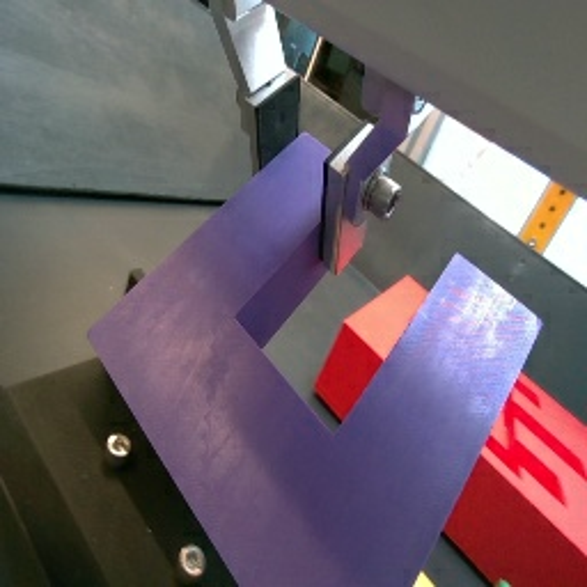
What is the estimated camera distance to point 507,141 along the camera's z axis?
0.088 m

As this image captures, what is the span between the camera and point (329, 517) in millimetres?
127

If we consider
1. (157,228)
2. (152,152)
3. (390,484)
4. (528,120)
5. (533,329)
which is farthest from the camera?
(152,152)

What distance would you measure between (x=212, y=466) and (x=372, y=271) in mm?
451

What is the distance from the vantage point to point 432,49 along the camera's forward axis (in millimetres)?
90

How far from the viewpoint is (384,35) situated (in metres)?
0.097

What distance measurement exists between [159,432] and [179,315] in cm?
4.0

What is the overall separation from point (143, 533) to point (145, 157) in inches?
11.57

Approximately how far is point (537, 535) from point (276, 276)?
197 millimetres

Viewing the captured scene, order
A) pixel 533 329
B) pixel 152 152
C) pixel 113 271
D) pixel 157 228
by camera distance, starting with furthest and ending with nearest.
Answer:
pixel 152 152, pixel 157 228, pixel 113 271, pixel 533 329

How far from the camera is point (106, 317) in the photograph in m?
0.165

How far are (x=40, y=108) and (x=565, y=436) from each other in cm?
50.2

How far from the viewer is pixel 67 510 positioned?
0.446ft

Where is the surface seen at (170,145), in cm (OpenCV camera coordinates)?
(-12.8, -12.2, 39.3)

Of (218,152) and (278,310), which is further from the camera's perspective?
(218,152)

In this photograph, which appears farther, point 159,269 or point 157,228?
point 157,228

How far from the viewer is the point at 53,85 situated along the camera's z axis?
0.963ft

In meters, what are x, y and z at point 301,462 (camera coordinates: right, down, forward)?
(0.005, 0.048, 0.135)

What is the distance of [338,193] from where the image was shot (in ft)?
0.538

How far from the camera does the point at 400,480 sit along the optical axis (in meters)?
0.131

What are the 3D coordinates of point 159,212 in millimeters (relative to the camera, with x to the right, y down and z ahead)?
(-130, -62, 363)

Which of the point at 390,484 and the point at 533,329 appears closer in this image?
the point at 390,484

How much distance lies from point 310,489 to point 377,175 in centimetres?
10.7
